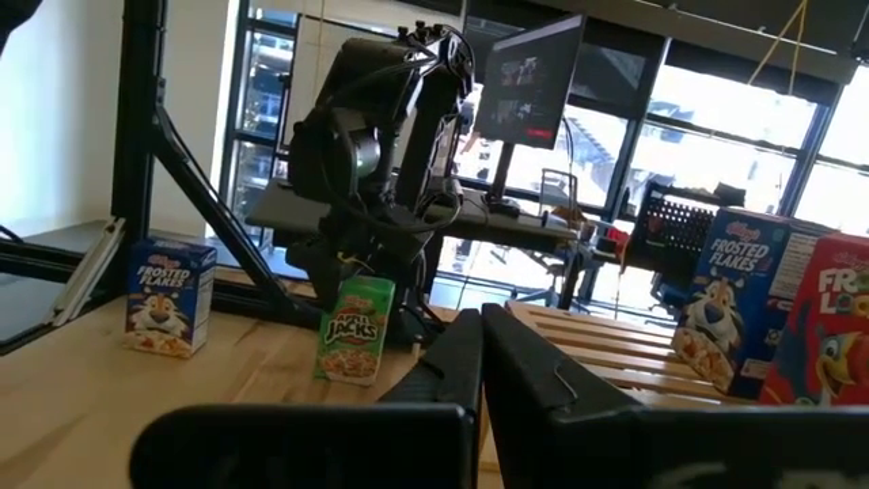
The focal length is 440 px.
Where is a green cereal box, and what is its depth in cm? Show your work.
Pixel: (355, 325)
Endpoints: (342, 381), (364, 277)
Size in pixels = √((364 − 342)² + (381 − 277)²) = 106 px
Physical size ≈ 12.7 cm
Depth = focal length × physical size ÷ size in pixels = 440 × 12.7 ÷ 106 = 52.7 cm
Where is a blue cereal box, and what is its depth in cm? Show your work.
Pixel: (170, 283)
Endpoints: (162, 353), (175, 242)
Size in pixels = √((175 − 162)² + (353 − 242)²) = 112 px
Physical size ≈ 12.7 cm
Depth = focal length × physical size ÷ size in pixels = 440 × 12.7 ÷ 112 = 49.9 cm
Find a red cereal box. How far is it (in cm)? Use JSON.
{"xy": [819, 372], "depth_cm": 23.0}
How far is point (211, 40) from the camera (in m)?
2.930
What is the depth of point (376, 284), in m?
0.508
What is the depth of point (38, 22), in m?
2.359
